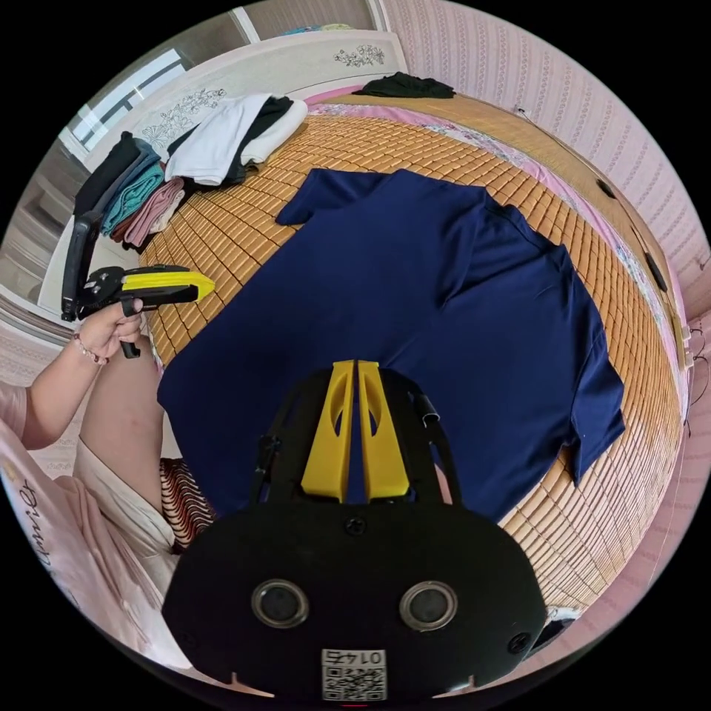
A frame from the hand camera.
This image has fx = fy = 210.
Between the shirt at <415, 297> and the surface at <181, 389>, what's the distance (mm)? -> Approx. 320 mm
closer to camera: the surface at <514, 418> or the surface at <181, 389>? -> The surface at <514, 418>
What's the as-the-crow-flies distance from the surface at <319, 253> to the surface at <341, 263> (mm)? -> Approx. 33 mm
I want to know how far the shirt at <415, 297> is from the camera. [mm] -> Approx. 206 mm
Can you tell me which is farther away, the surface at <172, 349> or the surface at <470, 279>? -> The surface at <172, 349>
